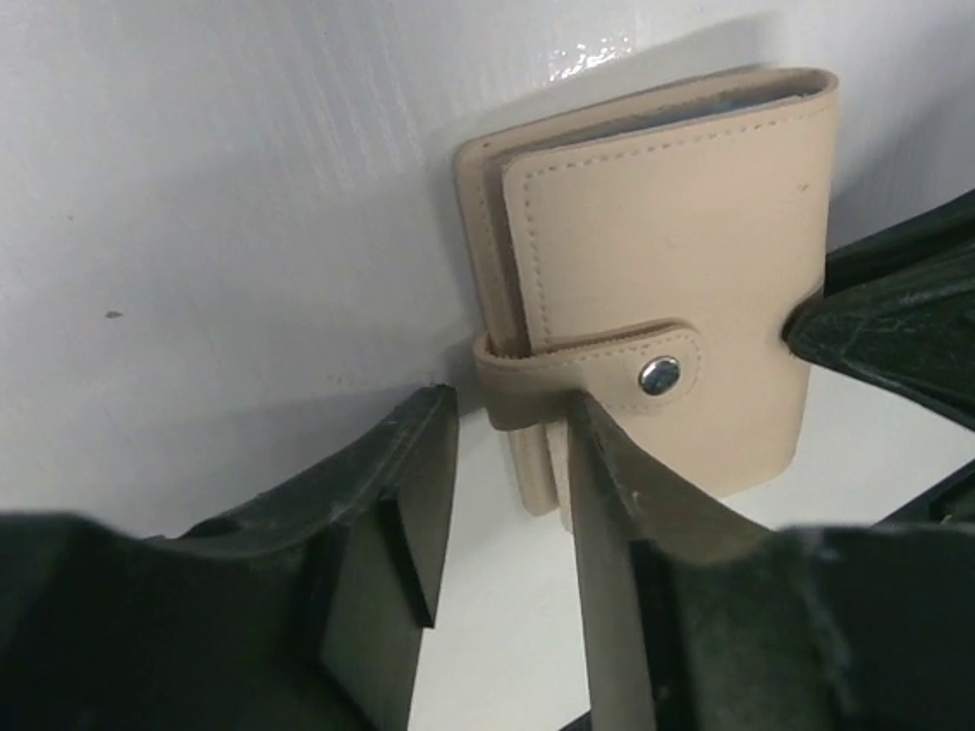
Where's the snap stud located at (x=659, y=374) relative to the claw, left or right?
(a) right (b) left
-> (a)
